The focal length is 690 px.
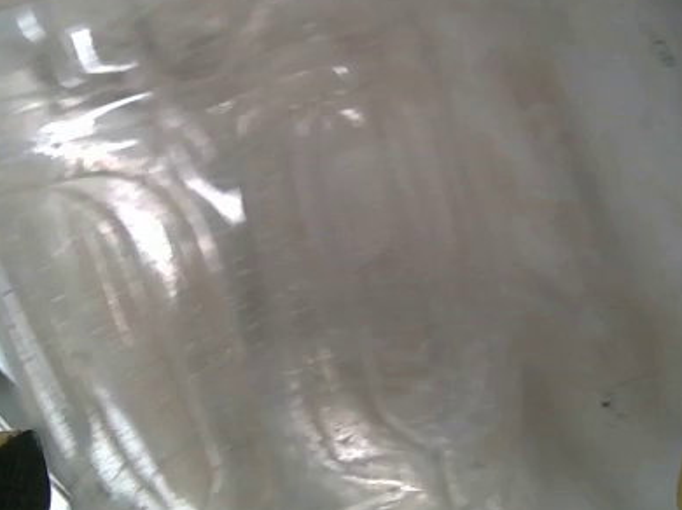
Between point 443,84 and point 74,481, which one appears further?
point 74,481

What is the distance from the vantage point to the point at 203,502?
14.5cm

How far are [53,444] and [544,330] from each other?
0.103m

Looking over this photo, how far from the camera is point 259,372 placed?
138 millimetres

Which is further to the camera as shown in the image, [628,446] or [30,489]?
[628,446]

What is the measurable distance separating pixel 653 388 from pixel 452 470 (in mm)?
41

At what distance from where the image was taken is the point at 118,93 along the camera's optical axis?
132mm

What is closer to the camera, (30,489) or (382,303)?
(30,489)

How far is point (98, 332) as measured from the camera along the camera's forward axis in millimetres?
140

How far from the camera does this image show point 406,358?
0.441 ft

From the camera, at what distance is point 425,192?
0.129 meters

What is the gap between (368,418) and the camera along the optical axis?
13.7 cm

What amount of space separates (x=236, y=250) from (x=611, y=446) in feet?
0.266

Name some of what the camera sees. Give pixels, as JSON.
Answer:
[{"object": "clear unlabelled bottle", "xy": [238, 306]}]

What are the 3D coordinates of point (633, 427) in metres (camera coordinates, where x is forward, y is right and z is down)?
(0.131, 0.056, 0.033)

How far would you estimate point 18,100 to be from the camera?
0.443 feet

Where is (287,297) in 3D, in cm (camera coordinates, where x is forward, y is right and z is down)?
(13.5, -1.0, 0.8)
